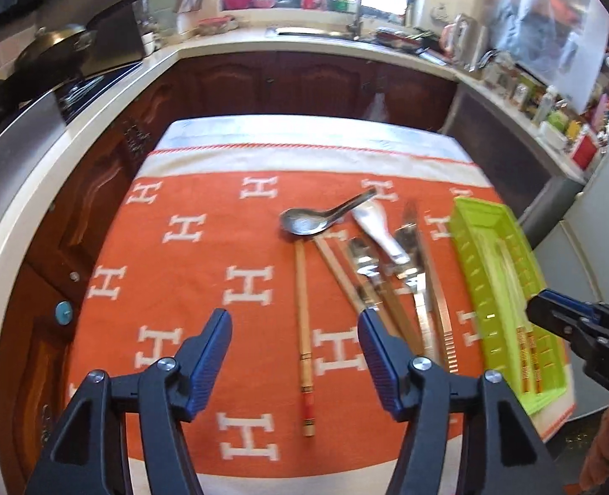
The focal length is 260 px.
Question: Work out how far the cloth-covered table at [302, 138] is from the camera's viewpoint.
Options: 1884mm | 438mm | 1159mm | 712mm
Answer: 438mm

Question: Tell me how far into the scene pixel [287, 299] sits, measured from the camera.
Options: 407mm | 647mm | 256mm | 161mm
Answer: 256mm

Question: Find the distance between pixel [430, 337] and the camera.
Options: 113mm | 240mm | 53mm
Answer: 240mm

